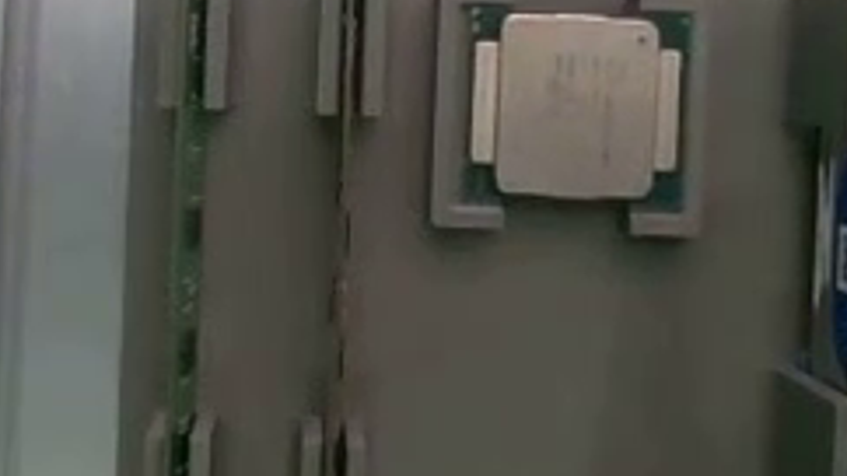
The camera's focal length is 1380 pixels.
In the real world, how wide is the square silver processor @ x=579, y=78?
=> I'd estimate 39 mm.
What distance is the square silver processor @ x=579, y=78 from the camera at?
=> Approximately 325 mm.
